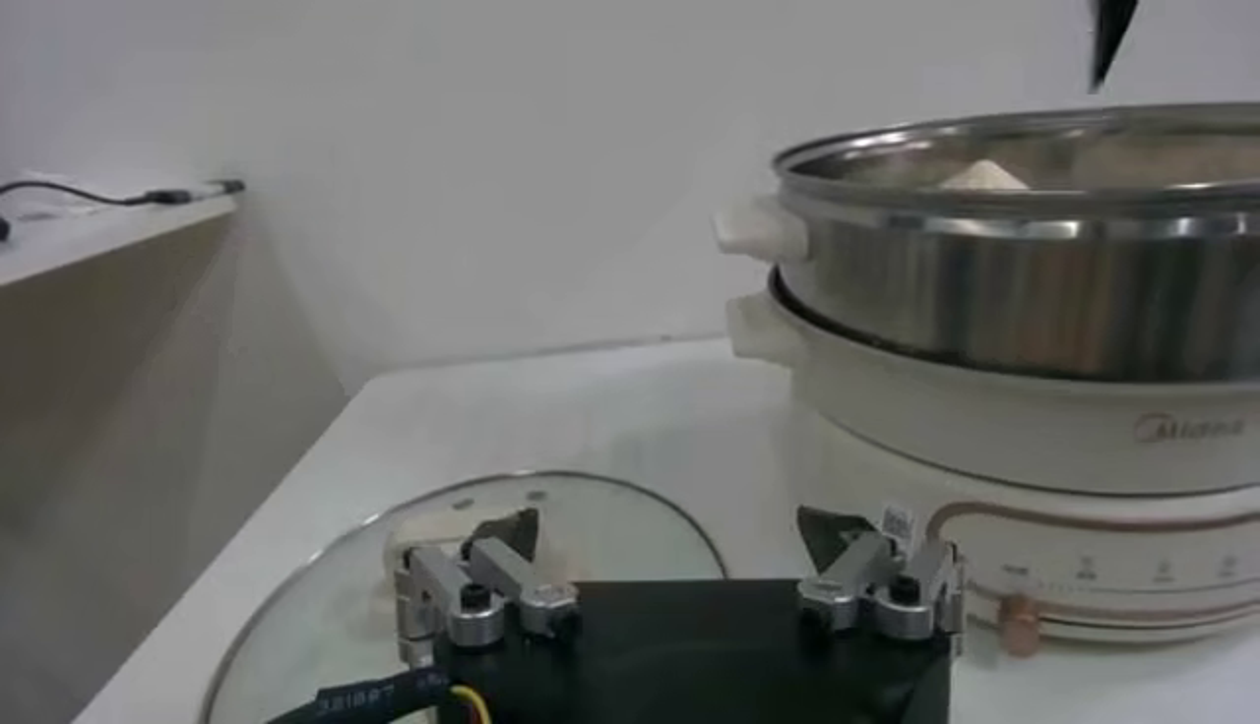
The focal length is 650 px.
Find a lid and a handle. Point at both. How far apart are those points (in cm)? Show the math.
Lid: at (317, 640), depth ≈ 36.9 cm
Handle: at (758, 229), depth ≈ 33.9 cm
Gap across the image ≈ 33.5 cm
Depth gap = 36.9 - 33.9 = 3.0 cm
Straight-line distance = sqrt(gap across the image^2 + depth gap^2) = sqrt(33.5^2 + 3.0^2) = 33.6 cm
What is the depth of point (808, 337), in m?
0.345
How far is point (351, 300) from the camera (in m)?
0.702
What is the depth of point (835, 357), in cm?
32.9
